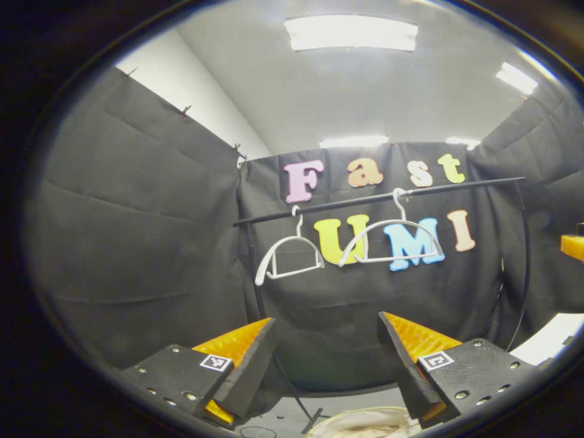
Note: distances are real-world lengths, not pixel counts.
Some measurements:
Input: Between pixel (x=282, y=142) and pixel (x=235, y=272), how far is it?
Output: It's about 2.79 meters.
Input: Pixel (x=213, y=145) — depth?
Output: 1.21 meters from the camera.
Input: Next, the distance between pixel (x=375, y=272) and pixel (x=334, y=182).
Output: Best guess: 0.73 meters.
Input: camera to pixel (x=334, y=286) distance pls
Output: Maybe 1.05 meters.
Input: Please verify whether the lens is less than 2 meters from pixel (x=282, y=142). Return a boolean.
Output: false
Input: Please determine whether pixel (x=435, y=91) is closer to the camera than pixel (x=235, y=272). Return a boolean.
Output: false
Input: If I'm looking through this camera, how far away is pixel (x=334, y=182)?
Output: It's 1.29 meters away.
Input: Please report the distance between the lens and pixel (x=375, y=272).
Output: Roughly 1.03 meters.
